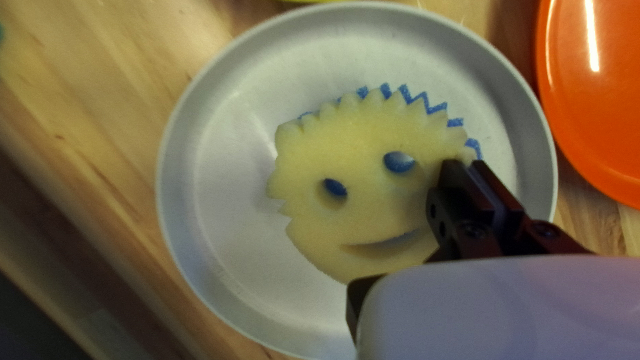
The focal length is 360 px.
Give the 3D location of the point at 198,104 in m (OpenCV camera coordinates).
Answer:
(-0.071, -0.050, 0.210)

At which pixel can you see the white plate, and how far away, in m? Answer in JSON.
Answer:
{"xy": [207, 267], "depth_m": 0.267}

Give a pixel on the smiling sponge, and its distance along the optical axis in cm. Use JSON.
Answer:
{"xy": [360, 212], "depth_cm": 16.8}

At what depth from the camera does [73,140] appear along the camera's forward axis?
0.238 metres

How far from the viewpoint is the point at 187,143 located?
224 mm

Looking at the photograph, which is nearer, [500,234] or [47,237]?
[500,234]

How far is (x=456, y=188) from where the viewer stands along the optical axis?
0.449ft

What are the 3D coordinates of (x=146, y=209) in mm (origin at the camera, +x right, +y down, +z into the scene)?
(-125, 15, 258)

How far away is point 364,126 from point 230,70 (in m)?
0.096

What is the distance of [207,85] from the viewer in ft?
0.664

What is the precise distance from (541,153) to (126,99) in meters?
0.255

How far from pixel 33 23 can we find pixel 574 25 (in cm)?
31.1

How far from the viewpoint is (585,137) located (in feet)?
0.732

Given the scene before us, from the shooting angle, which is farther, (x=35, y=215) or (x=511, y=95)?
(x=35, y=215)

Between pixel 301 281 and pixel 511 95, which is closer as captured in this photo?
pixel 511 95

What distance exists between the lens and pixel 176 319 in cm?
29.9

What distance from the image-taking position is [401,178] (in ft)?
0.524

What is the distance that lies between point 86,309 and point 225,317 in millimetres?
127

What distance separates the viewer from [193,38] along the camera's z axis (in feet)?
0.689
